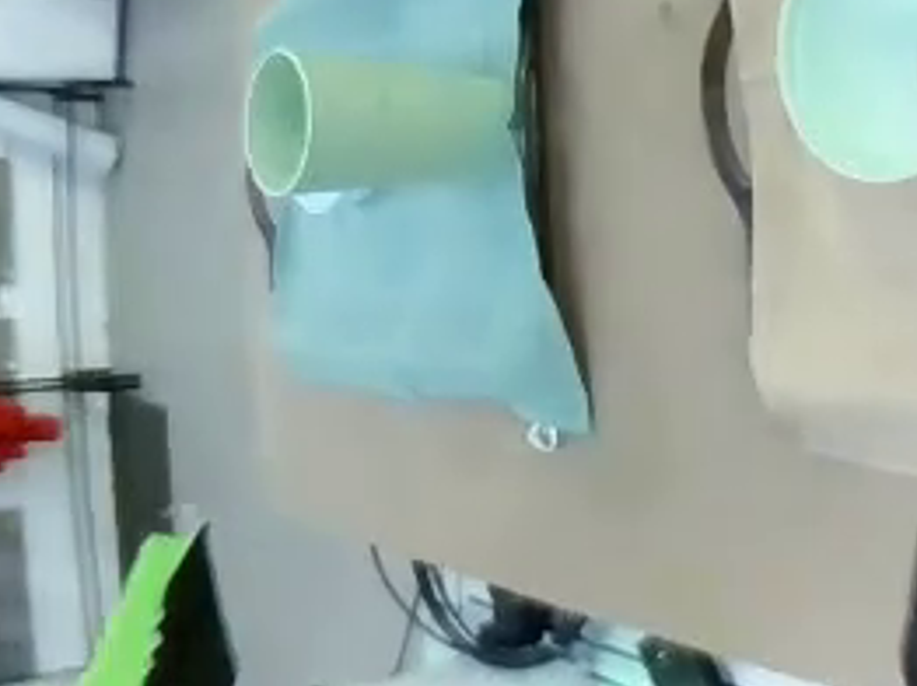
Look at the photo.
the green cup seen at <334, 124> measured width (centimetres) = 8
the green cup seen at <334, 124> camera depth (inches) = 29
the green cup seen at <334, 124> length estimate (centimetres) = 16
